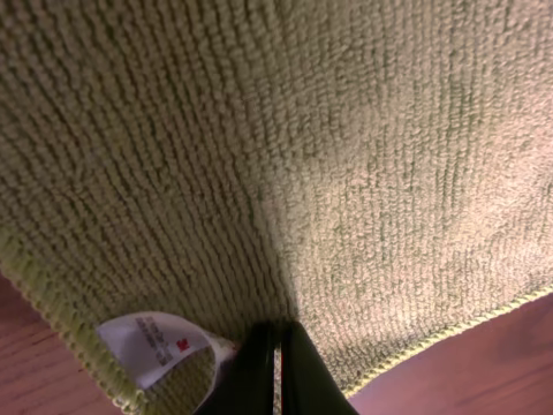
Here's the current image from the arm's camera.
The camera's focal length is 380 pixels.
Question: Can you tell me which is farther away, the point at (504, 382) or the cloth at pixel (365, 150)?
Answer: The point at (504, 382).

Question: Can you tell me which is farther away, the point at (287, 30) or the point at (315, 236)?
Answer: The point at (315, 236).

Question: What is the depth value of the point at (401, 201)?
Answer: 8.0cm.

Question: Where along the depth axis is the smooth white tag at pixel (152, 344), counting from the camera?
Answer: 8.1cm.

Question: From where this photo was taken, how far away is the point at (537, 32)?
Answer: 6.9cm.

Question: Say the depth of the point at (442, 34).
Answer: 6.4cm.

